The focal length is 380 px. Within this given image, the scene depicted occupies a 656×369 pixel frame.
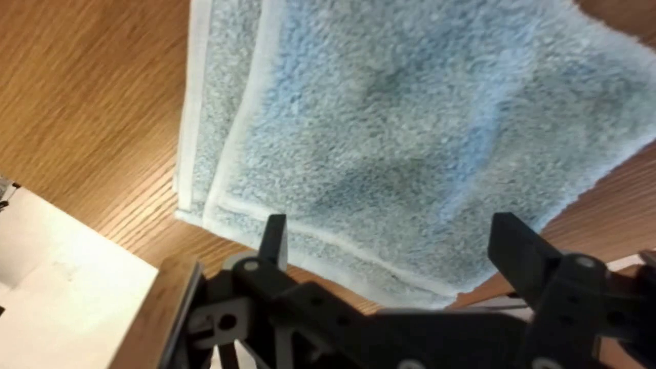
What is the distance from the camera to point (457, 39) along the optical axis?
14.6cm

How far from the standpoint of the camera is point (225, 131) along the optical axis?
0.614 feet

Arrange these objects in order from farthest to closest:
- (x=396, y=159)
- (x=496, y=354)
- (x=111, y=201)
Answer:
(x=111, y=201)
(x=396, y=159)
(x=496, y=354)

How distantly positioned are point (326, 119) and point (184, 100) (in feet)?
0.229

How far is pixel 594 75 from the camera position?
14.7cm

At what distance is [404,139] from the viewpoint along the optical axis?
173 millimetres

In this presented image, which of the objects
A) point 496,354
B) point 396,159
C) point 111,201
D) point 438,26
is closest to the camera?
point 496,354

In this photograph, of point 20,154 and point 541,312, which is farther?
point 20,154

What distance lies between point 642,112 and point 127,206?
0.882 feet

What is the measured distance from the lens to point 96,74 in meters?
0.177

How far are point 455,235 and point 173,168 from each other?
0.160 meters

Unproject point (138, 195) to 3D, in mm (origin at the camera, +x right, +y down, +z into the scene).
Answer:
(-115, 6, 228)

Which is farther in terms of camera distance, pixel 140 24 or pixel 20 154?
pixel 20 154

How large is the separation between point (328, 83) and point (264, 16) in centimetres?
3.7

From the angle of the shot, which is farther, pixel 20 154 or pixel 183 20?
pixel 20 154

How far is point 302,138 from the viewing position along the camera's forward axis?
179 mm

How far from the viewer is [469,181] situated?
183 mm

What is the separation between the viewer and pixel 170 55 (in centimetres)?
16.7

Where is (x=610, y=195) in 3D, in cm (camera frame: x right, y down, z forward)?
(14.3, 0.5, 19.0)

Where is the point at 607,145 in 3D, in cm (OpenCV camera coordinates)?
(11.8, -1.7, 15.9)

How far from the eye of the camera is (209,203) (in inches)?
8.45

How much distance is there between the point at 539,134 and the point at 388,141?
6.6cm

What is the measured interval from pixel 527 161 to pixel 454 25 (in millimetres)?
72
